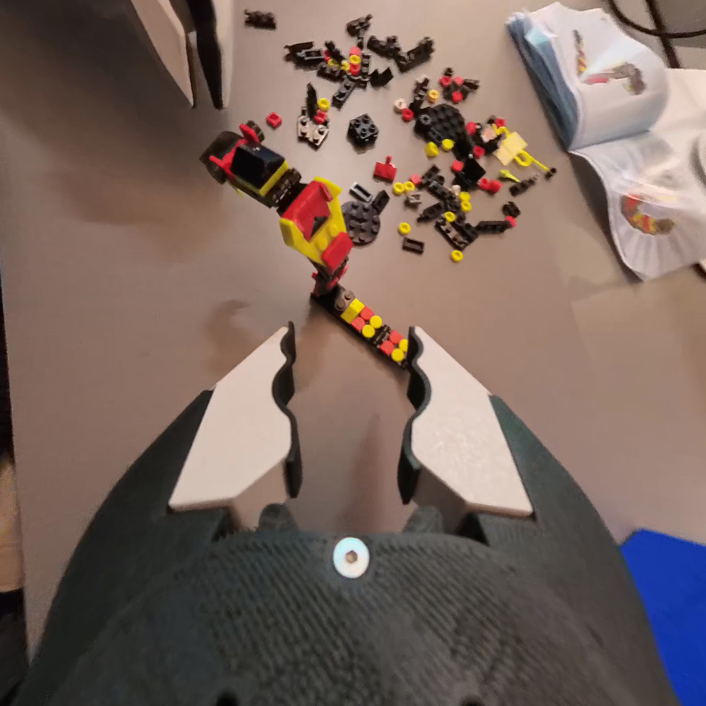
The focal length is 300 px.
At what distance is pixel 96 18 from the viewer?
0.194 m

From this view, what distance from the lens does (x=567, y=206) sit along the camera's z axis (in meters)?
0.253

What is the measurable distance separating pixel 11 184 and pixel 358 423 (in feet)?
0.802

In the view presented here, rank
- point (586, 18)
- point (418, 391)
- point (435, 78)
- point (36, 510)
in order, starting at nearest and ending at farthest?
point (418, 391)
point (36, 510)
point (435, 78)
point (586, 18)

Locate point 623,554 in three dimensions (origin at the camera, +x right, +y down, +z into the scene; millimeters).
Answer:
(186, 139, 204)

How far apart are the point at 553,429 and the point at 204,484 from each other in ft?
0.775

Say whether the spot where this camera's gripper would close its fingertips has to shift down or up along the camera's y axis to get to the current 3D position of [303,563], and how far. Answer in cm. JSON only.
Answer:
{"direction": "down", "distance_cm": 4.9}

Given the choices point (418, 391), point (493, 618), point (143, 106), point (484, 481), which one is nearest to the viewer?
point (493, 618)

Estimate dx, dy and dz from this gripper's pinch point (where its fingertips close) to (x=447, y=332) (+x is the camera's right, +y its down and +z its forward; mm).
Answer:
(67, 0, 59)

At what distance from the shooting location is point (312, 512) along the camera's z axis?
0.175 metres

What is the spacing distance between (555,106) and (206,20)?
11.35 inches

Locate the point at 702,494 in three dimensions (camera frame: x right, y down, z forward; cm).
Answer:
(27.6, 11.1, 23.3)

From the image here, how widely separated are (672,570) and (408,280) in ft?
0.784

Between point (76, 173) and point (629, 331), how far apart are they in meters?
0.410

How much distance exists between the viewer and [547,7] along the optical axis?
0.259m

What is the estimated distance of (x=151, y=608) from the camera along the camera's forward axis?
4.4 cm

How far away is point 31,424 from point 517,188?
0.355 meters

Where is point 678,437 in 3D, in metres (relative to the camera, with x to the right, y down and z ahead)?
(0.261, 0.067, 0.237)

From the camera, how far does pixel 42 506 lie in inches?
5.88

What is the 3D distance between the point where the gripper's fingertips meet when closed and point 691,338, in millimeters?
312

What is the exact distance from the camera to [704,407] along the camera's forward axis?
24.8 cm

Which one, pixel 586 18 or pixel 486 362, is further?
pixel 586 18

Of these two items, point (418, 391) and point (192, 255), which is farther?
point (192, 255)

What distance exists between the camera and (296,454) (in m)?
0.074

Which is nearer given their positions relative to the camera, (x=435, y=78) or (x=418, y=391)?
(x=418, y=391)

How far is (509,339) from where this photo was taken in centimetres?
22.1

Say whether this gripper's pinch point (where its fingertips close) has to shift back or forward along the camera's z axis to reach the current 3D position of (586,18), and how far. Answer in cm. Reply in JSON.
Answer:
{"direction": "forward", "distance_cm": 12.3}
